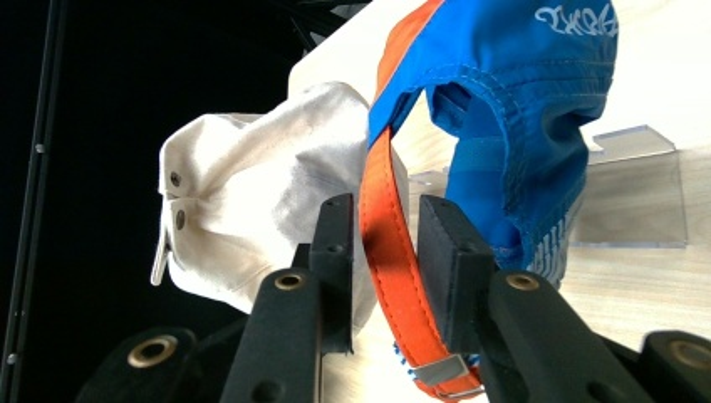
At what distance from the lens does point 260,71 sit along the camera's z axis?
1.514m

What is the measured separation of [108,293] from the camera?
1.054 metres

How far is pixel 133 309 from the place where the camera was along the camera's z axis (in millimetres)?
1094

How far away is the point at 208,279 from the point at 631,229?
11.52 inches

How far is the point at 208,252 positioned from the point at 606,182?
28.8 centimetres

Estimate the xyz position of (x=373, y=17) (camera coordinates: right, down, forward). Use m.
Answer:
(0.026, -0.260, 0.516)

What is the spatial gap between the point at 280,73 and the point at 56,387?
1.305 m

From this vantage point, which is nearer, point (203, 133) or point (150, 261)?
point (203, 133)

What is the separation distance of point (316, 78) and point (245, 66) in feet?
3.191

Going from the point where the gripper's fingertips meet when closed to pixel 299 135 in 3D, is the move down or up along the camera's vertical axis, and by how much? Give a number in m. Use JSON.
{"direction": "up", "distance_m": 0.051}

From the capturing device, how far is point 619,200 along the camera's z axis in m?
0.262

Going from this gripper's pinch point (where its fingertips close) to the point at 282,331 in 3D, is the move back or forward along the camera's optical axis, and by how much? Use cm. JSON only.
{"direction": "back", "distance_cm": 5.4}

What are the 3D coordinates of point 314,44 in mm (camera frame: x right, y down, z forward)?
(-178, -689, 1601)

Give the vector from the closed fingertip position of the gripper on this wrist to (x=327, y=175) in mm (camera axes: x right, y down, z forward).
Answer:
(-26, -23, 124)

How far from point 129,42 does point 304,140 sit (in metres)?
1.261

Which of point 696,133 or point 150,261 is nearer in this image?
point 696,133

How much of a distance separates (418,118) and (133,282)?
1.064 meters

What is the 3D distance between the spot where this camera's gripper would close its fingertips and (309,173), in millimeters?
124

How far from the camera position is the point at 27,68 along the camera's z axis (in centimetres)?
99.3

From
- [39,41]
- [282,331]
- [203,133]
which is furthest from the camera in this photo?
[39,41]

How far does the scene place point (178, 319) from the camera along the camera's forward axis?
3.865 feet

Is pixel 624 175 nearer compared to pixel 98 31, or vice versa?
pixel 624 175

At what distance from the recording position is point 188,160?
243 mm

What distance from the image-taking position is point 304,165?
228mm

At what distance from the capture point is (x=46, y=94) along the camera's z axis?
1.007 meters

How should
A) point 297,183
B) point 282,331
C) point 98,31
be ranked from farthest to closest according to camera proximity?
point 98,31 > point 297,183 > point 282,331

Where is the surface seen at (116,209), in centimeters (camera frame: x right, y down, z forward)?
(-71.9, 2.4, 109.3)
